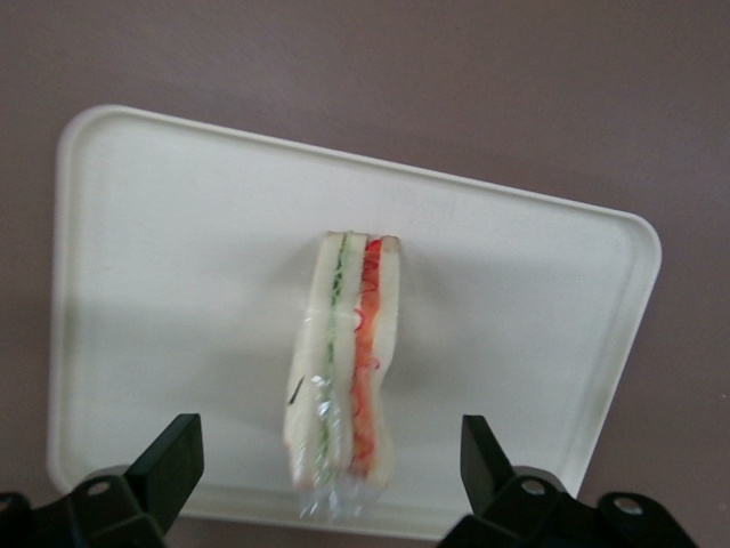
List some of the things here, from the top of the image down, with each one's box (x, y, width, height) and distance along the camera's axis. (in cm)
white tray: [49, 106, 611, 433], 27.8 cm
wrapped sandwich: [284, 233, 115, 284], 21.4 cm

